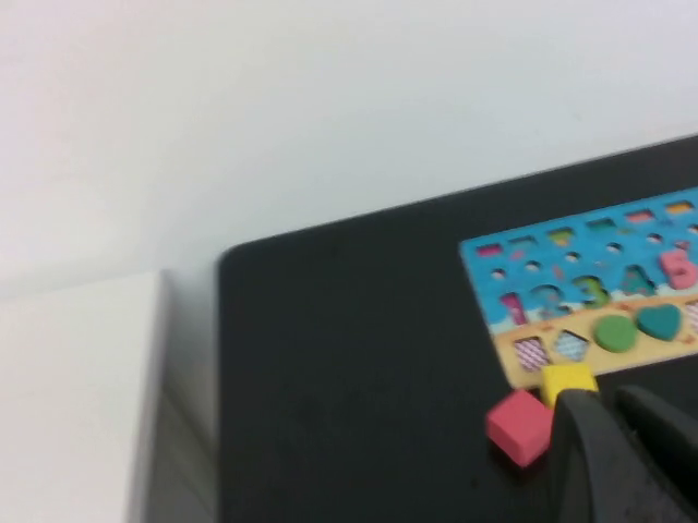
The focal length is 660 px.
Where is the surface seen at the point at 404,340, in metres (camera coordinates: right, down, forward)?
(0.050, 0.069, 0.630)

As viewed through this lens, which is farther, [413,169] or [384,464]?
[413,169]

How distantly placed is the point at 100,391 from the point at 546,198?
1.648 ft

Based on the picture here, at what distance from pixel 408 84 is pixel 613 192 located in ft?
0.83

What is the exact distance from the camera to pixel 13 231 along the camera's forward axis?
0.70m

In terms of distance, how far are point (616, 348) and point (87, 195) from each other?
53.2 centimetres

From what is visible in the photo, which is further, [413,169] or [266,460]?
[413,169]

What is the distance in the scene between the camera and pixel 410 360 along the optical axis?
613 mm

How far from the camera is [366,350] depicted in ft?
2.07

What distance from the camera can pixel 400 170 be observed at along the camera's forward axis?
0.74 metres

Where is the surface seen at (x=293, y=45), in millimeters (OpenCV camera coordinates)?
(-52, -203, 607)

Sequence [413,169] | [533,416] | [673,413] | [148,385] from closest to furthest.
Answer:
1. [673,413]
2. [533,416]
3. [148,385]
4. [413,169]

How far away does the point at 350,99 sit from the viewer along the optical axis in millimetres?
660

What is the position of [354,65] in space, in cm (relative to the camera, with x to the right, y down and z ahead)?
(0.3, -19.3, 63.3)

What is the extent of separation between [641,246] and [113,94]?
52.3cm

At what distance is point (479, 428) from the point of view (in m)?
0.55

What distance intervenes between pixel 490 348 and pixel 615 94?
1.033 ft

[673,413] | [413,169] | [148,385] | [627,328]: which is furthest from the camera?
[413,169]

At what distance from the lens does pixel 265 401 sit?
0.61 m

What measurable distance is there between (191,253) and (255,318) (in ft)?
0.46

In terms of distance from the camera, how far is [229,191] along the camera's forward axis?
71.6 centimetres

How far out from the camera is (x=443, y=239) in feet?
2.35
